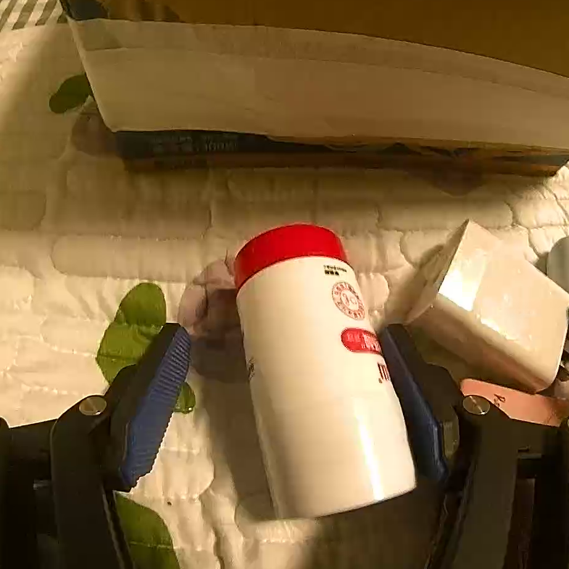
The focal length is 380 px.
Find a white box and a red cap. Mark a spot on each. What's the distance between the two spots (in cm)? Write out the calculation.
White box: at (488, 305), depth ≈ 10.1 cm
Red cap: at (290, 250), depth ≈ 9.7 cm
Offset across the image ≈ 6.2 cm
Depth offset = 10.1 - 9.7 = 0.4 cm
Total distance = √(offset across the image² + depth offset²) = √(6.2² + 0.4²) = 6.2 cm
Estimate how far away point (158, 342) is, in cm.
9.4
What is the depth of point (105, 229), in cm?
11.7
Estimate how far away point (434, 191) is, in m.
0.139
